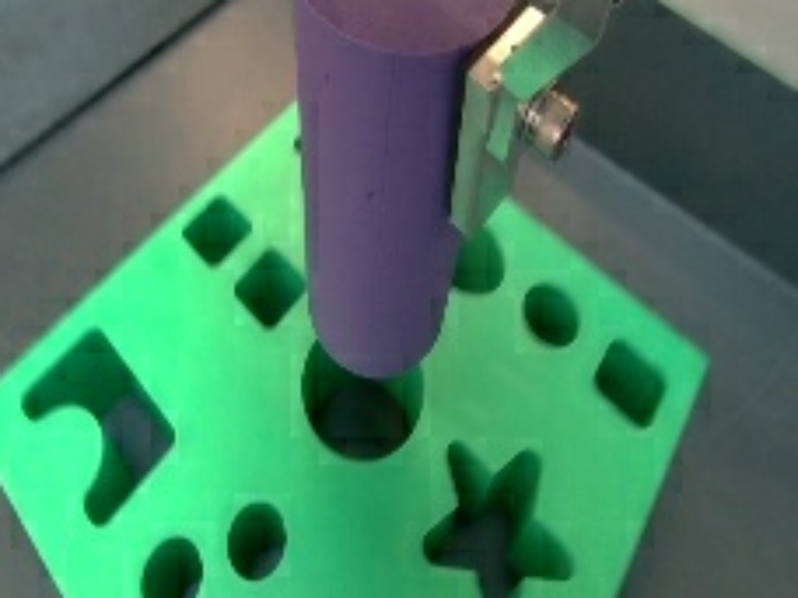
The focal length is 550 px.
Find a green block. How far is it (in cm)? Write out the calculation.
Location: (152, 515)
Endpoints: (52, 331), (620, 578)
Size in pixels = √((620 − 52)² + (578 − 331)²) = 619 px
Physical size ≈ 24.6 cm
Distance from the camera = focal length × physical size ÷ size in pixels = 550 × 24.6 ÷ 619 = 21.9 cm
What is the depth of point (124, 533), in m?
0.204
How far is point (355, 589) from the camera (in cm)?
19.7
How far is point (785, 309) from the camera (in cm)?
31.6
